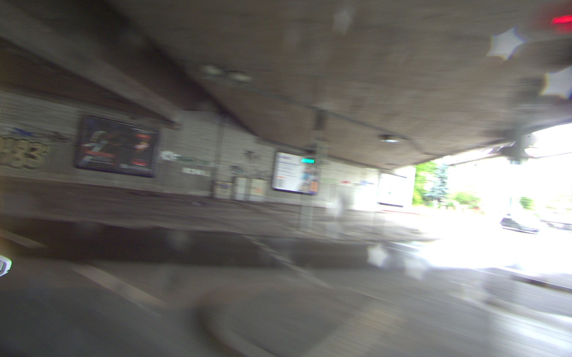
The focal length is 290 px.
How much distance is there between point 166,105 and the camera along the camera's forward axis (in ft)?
53.2

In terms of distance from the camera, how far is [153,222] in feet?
26.3

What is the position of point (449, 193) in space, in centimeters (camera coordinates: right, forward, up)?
(3408, 6181, -149)

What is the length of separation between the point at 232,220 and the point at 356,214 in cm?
1171

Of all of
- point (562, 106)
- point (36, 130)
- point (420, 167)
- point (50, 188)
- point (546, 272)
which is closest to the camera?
point (562, 106)

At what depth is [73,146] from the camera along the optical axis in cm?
1530

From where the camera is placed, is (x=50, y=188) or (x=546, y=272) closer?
(x=546, y=272)

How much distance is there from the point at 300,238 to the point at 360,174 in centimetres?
1692

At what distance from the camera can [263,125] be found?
15.3 meters

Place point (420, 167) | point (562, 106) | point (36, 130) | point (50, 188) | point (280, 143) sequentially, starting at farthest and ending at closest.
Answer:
point (420, 167), point (280, 143), point (36, 130), point (50, 188), point (562, 106)

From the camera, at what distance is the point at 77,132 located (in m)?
15.4

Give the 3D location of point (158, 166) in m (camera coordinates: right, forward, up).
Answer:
(-7.56, 17.30, 1.11)

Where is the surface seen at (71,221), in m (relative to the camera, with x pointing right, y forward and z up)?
(-5.33, 7.26, -0.84)

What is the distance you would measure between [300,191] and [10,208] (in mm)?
16484

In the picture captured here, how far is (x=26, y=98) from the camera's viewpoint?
14320 mm

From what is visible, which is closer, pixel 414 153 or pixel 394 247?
pixel 394 247

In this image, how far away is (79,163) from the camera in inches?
605

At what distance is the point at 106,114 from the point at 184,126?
4.08 m

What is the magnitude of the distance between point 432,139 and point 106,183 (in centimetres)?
1659

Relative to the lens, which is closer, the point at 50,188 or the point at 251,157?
the point at 50,188

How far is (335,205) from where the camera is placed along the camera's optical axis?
2374 centimetres

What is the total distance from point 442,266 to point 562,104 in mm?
6020

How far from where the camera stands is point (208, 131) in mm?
18570
